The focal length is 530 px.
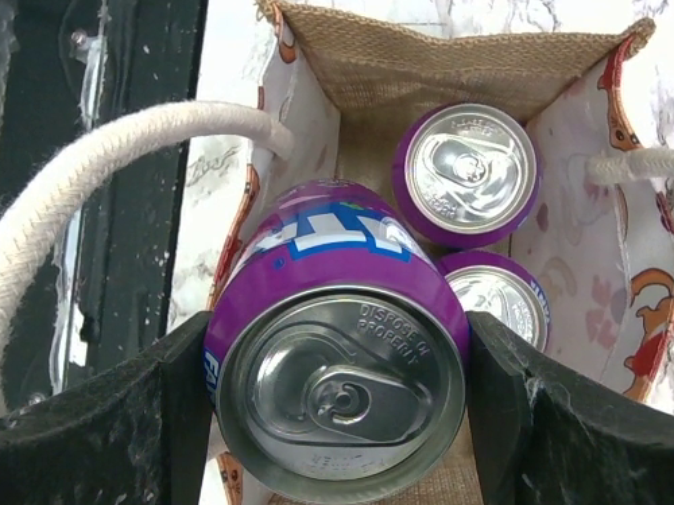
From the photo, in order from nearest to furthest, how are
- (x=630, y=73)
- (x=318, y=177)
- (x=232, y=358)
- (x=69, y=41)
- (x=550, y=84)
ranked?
(x=232, y=358) < (x=550, y=84) < (x=318, y=177) < (x=630, y=73) < (x=69, y=41)

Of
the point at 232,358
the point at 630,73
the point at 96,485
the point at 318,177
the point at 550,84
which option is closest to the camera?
the point at 96,485

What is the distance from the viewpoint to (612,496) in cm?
5.9

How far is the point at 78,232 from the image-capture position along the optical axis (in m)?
0.358

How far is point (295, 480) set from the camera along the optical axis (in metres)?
0.122

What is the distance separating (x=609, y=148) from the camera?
0.188 metres

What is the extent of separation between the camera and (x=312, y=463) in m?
0.120

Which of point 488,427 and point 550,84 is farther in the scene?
point 550,84

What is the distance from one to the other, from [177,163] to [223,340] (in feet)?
0.860

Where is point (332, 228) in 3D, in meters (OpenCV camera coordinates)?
(-0.001, -0.006, 0.127)

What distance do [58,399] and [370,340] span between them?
58 millimetres

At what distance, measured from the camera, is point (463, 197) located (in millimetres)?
217

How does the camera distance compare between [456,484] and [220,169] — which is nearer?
[456,484]

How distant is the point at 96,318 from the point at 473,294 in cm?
26.0

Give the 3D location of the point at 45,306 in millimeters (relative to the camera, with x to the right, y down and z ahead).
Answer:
(-193, 36, 360)

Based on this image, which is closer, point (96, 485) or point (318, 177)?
point (96, 485)

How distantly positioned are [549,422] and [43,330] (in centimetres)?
36.2

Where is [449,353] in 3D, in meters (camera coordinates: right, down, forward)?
(0.024, 0.022, 0.114)

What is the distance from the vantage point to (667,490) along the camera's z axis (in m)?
0.050

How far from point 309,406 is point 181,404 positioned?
26 millimetres

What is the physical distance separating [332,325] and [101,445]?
4.9 cm

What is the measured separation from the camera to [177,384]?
0.105 m

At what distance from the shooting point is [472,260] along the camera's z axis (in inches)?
8.68
